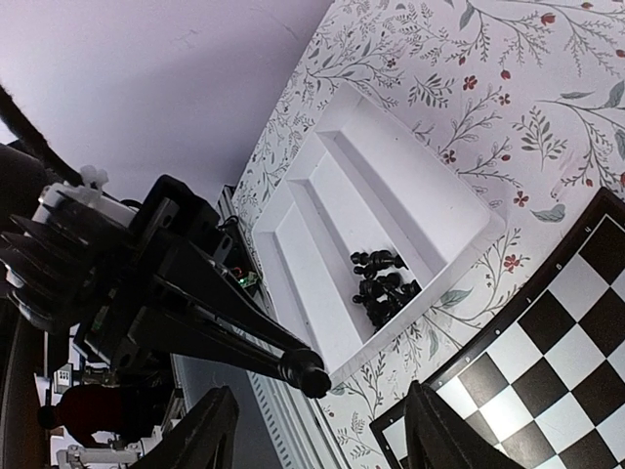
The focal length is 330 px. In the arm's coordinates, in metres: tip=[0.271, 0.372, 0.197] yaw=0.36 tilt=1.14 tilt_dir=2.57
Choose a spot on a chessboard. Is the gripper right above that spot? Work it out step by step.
Chessboard: at (537, 383)
Going straight down, the gripper lands at: (513, 359)
Error right in the picture ≈ 0.016 m
Error up in the picture ≈ -0.019 m
Picture right, in the arm's axes = (cos(yaw), sin(yaw)) = (cos(0.36), sin(0.36)) = (0.936, 0.352)
Picture up, in the arm's axes = (-sin(yaw), cos(yaw)) = (-0.352, 0.936)
Move = error right * picture right + error up * picture up = 0.016 * (0.936, 0.352) + (-0.019) * (-0.352, 0.936) = (0.022, -0.012) m
Target = tip + move = (0.271, 0.372) + (0.022, -0.012) = (0.293, 0.360) m
Length of the move = sqrt(0.022^2 + (-0.012)^2) = 0.025 m
Lined up (within 0.02 m)? 0.025 >= 0.02, so no
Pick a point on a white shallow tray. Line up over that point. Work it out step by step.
White shallow tray: at (363, 188)
Going straight down, the gripper lands at: (513, 359)
Error right in the picture ≈ -0.134 m
Error up in the picture ≈ 0.189 m
Picture right, in the arm's axes = (cos(yaw), sin(yaw)) = (cos(0.36), sin(0.36)) = (0.936, 0.352)
Picture up, in the arm's axes = (-sin(yaw), cos(yaw)) = (-0.352, 0.936)
Move = error right * picture right + error up * picture up = -0.134 * (0.936, 0.352) + 0.189 * (-0.352, 0.936) = (-0.192, 0.130) m
Target = tip + move = (0.271, 0.372) + (-0.192, 0.130) = (0.079, 0.502) m
Length of the move = sqrt((-0.192)^2 + 0.130^2) = 0.232 m
Lined up to begin with (within 0.02 m)? 0.232 >= 0.02, so no
